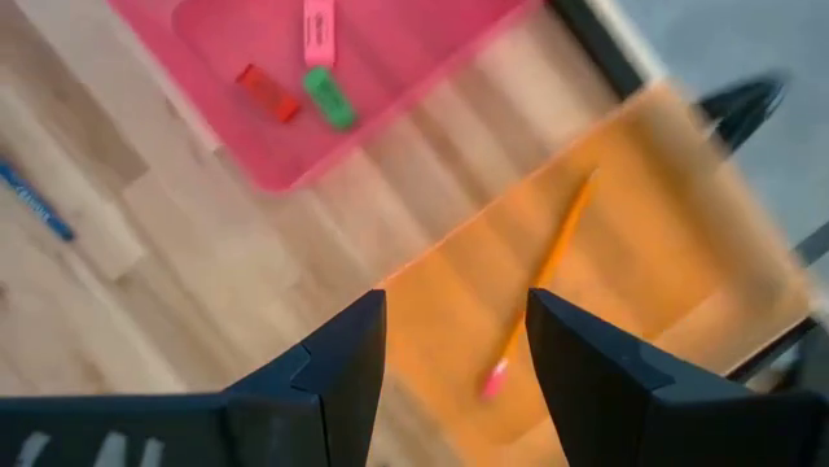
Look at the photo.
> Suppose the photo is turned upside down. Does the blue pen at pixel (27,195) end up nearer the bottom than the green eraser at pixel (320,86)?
no
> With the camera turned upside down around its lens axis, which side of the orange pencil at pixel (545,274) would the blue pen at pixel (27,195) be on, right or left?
right
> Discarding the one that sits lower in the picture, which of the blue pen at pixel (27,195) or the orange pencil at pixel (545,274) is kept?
the blue pen
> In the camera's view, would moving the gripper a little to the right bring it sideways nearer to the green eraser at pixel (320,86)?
no
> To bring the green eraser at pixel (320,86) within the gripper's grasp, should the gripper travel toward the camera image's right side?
no
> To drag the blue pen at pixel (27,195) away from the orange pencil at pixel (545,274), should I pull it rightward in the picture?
no
